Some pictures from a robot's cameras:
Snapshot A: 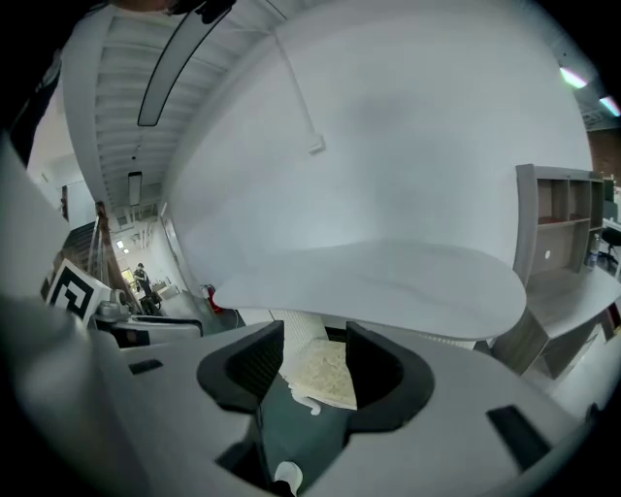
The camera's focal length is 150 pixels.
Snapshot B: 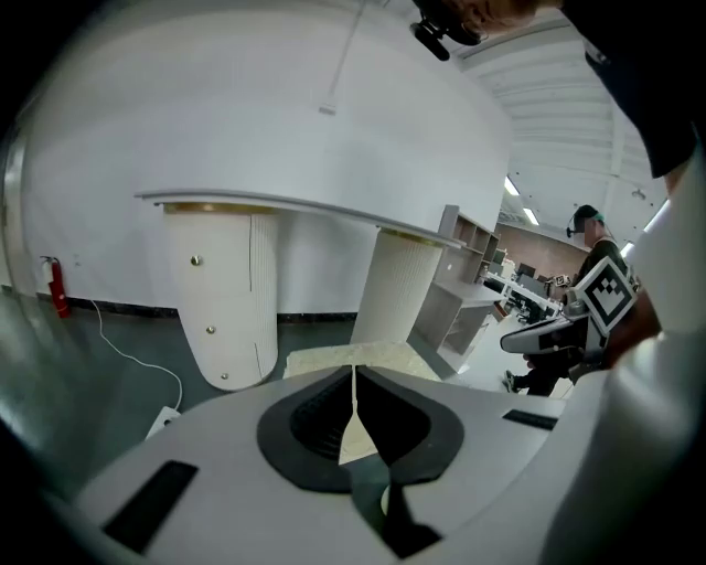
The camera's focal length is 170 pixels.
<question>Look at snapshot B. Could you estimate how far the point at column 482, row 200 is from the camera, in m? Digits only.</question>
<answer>1.14</answer>
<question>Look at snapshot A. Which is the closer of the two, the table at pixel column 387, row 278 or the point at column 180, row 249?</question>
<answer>table at pixel column 387, row 278</answer>
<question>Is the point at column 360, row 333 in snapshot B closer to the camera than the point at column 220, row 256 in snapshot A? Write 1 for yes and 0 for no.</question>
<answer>1</answer>
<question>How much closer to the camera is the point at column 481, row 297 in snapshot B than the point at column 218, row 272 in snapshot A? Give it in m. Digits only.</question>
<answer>0.45</answer>
